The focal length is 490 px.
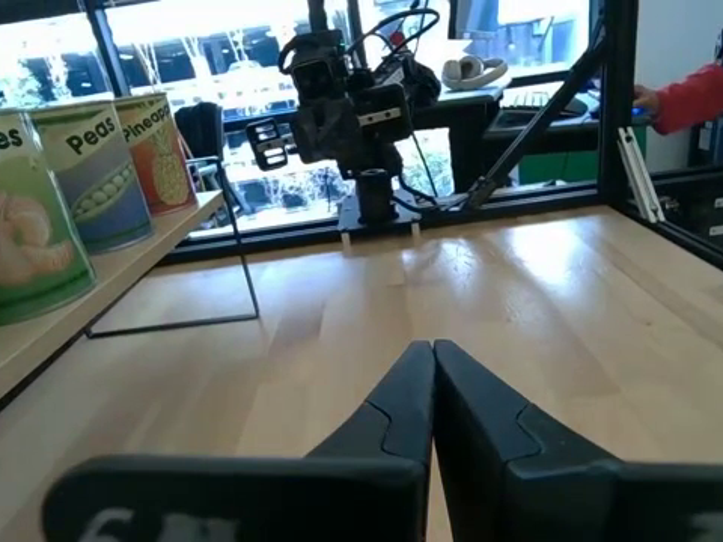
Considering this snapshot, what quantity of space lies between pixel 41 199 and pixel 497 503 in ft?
0.90

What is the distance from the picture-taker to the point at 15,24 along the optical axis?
3.20 meters

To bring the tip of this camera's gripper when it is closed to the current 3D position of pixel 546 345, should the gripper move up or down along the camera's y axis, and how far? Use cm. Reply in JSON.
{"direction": "down", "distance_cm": 4.5}

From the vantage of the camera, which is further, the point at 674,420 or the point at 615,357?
the point at 615,357

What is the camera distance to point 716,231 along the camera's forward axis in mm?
739

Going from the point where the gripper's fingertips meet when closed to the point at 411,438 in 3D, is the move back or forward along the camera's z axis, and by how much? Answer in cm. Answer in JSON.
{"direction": "back", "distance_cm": 4.7}

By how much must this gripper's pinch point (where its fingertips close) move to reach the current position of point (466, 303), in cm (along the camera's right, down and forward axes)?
(9.6, 1.4, 40.3)

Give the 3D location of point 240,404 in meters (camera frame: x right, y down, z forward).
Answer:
(-0.100, 0.111, 0.408)

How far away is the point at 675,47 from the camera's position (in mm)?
3022

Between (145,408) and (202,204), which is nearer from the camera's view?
(145,408)

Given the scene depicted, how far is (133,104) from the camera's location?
0.40 meters

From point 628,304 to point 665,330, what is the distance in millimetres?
53

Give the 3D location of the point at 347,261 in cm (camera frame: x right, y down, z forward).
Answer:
(-1.9, -1.3, 68.3)

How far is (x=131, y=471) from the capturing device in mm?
35

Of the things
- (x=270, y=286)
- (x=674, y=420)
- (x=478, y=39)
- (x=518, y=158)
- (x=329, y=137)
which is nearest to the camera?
(x=674, y=420)

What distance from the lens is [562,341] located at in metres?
0.42

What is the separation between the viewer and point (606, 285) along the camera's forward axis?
499 millimetres

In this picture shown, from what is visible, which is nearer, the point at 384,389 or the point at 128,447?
the point at 384,389

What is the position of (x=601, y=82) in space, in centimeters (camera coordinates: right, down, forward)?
(34.5, -27.1, 68.3)

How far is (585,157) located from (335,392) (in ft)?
3.30

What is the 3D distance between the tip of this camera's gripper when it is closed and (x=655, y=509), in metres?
0.07

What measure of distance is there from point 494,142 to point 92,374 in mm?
949

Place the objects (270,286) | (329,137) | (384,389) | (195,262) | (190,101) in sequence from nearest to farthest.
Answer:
(384,389) → (329,137) → (270,286) → (195,262) → (190,101)

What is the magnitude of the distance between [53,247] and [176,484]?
0.27 meters

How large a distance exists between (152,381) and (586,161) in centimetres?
107.4

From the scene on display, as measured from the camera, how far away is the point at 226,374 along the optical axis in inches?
17.90

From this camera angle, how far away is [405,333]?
1.554ft
